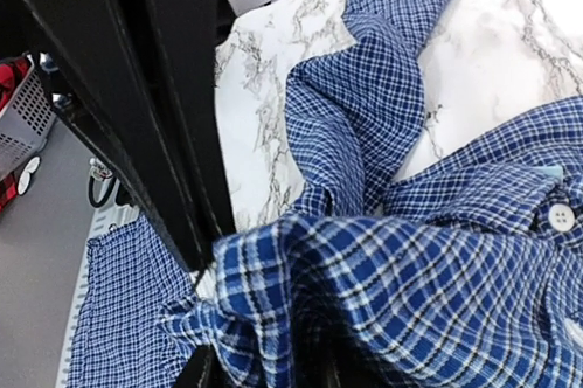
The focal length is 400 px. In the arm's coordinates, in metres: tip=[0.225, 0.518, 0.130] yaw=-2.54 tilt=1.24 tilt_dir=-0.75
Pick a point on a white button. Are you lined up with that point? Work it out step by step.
White button: at (562, 217)
Going straight down, the gripper lands at: (262, 362)
Gap right in the picture ≈ 0.100 m
Gap up in the picture ≈ 0.044 m
Picture right, in the arm's axes = (cos(yaw), sin(yaw)) = (cos(-2.54), sin(-2.54)) = (-0.824, -0.566)
Picture up, in the arm's axes = (-sin(yaw), cos(yaw)) = (0.566, -0.824)
Move = gap right × picture right + gap up × picture up = 0.100 × (-0.824, -0.566) + 0.044 × (0.566, -0.824) = (-0.057, -0.093) m
Target = tip + move = (0.225, 0.518) + (-0.057, -0.093) = (0.168, 0.425) m
Distance to move = √((-0.057)² + (-0.093)²) = 0.109 m
Lined up (within 0.02 m)? 0.109 ≥ 0.02, so no
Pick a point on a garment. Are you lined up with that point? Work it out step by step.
Garment: at (125, 365)
Going straight down, the gripper lands at: (262, 362)
Gap right in the picture ≈ -0.191 m
Gap up in the picture ≈ 0.038 m
Picture right, in the arm's axes = (cos(yaw), sin(yaw)) = (cos(-2.54), sin(-2.54)) = (-0.824, -0.566)
Picture up, in the arm's axes = (-sin(yaw), cos(yaw)) = (0.566, -0.824)
Move = gap right × picture right + gap up × picture up = -0.191 × (-0.824, -0.566) + 0.038 × (0.566, -0.824) = (0.179, 0.077) m
Target = tip + move = (0.225, 0.518) + (0.179, 0.077) = (0.404, 0.595) m
Distance to move = √(0.179² + 0.077²) = 0.195 m
Lined up (within 0.02 m)? 0.195 ≥ 0.02, so no
